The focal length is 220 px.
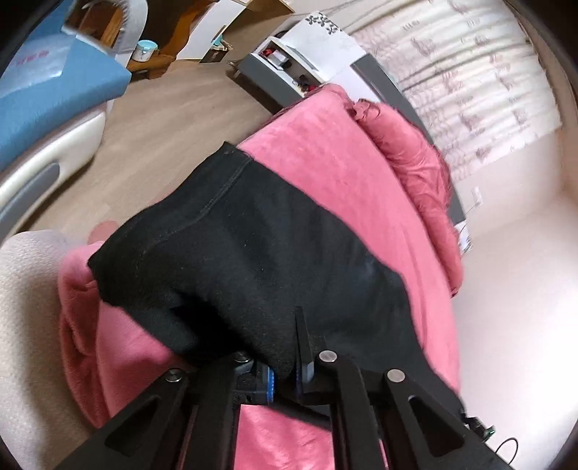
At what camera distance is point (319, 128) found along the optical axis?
0.472 m

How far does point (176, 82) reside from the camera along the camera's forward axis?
2.765ft

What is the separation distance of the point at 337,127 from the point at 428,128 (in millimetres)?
1501

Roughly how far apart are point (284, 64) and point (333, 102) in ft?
2.812

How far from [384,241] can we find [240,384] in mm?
454

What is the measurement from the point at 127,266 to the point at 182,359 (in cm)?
6.2

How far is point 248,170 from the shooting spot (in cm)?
19.7

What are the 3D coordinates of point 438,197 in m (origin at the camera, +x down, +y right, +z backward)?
(-0.354, 1.001, -1.167)

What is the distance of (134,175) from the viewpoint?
581mm

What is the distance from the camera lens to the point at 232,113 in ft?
3.538

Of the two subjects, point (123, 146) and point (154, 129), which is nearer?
point (123, 146)

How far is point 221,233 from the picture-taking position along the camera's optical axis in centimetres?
13.6

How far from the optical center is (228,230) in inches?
5.69

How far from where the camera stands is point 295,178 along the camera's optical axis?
11.75 inches

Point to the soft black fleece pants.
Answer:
[252,260]

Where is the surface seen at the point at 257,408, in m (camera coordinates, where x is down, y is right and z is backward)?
(0.122, -0.021, -0.142)

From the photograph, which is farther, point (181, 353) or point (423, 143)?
point (423, 143)

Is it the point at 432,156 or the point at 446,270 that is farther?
the point at 446,270
